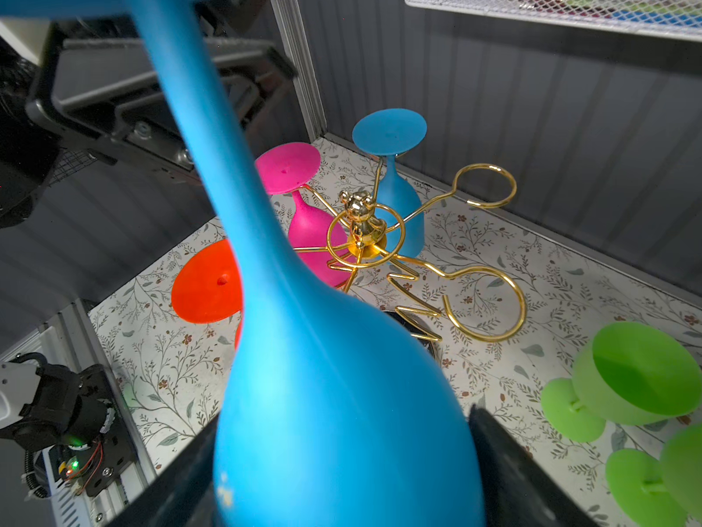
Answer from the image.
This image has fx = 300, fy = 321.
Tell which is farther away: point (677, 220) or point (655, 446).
Point (677, 220).

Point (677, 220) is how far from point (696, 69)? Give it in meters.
0.20 m.

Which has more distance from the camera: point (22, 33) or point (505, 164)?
Point (505, 164).

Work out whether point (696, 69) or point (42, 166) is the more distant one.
Point (696, 69).

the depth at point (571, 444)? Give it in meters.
0.38 m.

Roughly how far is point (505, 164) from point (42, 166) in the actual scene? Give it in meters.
0.63 m.

